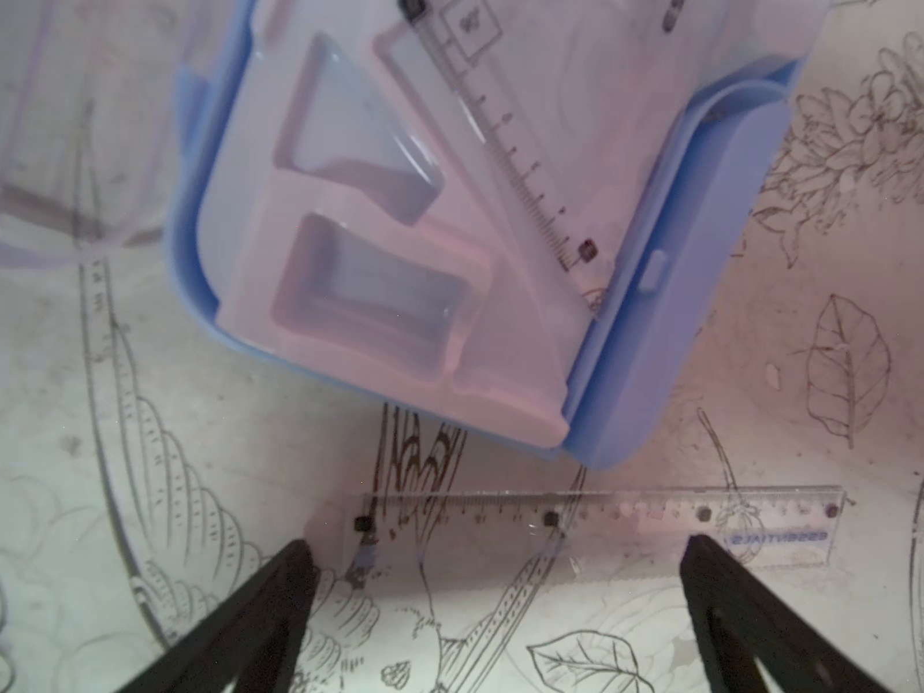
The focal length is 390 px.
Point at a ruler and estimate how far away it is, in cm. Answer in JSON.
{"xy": [614, 535], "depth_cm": 11.7}
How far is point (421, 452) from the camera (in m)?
0.100
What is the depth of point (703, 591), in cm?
8.8
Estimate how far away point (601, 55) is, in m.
0.081
